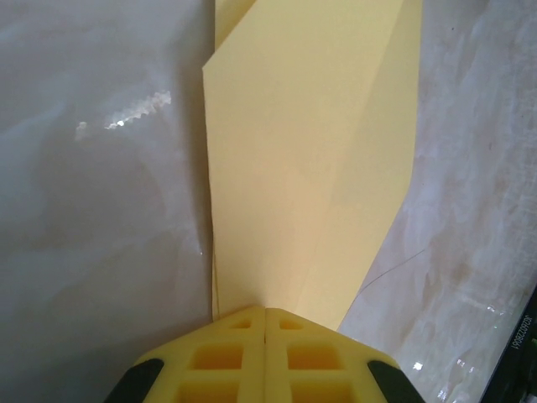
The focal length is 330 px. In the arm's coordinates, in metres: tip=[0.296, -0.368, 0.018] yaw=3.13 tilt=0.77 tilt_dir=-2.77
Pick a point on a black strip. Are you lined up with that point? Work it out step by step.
Black strip: at (522, 336)
Where the gripper would land if lowered straight down: (259, 321)
Error right in the image ≈ 0.302 m
Error up in the image ≈ -0.124 m
Image right, in the arm's axes = (cos(yaw), sin(yaw)) = (cos(3.13), sin(3.13)) = (-1.000, 0.012)
Image up, in the arm's axes = (-sin(yaw), cos(yaw)) = (-0.012, -1.000)
Move = error right · image right + error up · image up = 0.302 · (-1.000, 0.012) + (-0.124) · (-0.012, -1.000) = (-0.301, 0.128) m
Goal = tip + move = (0.296, -0.368) + (-0.301, 0.128) = (-0.005, -0.240) m
Length of the move = √((-0.301)² + 0.128²) = 0.327 m
Lined up (within 0.02 m)? 0.327 ≥ 0.02, so no
